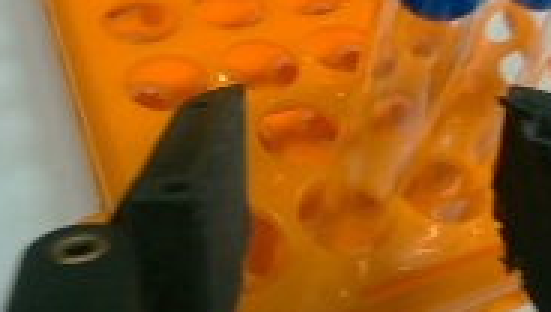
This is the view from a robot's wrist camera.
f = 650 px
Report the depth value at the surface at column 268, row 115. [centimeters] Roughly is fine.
Maybe 15 centimeters.

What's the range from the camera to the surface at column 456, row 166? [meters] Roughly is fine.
Somewhere near 0.14 meters.

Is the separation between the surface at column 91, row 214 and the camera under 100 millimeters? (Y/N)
N

